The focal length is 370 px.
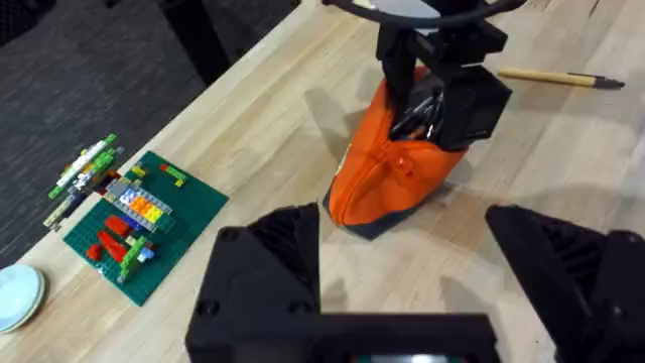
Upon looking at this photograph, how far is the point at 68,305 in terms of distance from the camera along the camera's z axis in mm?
439

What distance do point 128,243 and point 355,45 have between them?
0.432 m

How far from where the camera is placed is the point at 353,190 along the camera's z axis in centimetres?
37.2

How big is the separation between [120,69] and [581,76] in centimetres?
222.9

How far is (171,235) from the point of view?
46.0cm

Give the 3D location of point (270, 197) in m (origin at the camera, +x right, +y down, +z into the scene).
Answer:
(-0.063, 0.015, 0.470)

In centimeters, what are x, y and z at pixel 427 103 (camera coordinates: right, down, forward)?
(12.1, -9.2, 41.1)

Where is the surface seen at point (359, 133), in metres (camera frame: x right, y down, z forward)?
(0.043, -0.056, 0.399)

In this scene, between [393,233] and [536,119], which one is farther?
[536,119]

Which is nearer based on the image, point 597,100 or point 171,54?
point 597,100

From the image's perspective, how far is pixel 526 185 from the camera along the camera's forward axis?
425 millimetres

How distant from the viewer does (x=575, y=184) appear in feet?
1.367

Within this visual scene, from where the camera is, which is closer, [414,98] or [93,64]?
[414,98]

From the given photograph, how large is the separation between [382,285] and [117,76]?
7.071 feet

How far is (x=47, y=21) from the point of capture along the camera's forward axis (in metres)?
2.447

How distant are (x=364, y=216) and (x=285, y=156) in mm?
159

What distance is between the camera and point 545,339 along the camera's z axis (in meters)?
0.346

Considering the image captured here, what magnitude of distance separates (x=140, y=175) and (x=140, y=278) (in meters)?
0.141

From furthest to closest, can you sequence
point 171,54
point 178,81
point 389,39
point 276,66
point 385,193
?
point 171,54 → point 178,81 → point 276,66 → point 385,193 → point 389,39

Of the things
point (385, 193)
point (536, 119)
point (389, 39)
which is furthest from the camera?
point (536, 119)

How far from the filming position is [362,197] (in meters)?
0.379

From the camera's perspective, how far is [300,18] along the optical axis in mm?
640

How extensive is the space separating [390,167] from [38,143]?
2125 mm
